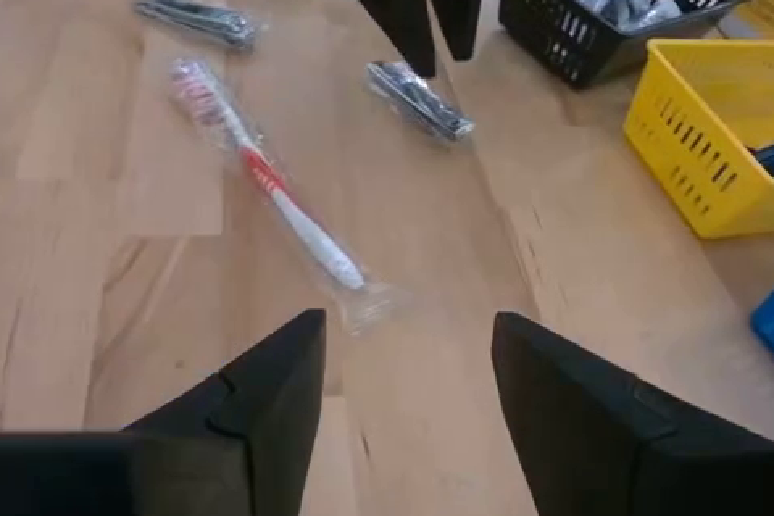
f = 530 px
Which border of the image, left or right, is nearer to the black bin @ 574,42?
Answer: Right.
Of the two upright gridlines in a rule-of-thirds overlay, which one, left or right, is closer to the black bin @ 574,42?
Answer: Right.
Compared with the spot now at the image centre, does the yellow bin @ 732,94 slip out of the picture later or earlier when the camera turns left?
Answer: Earlier.
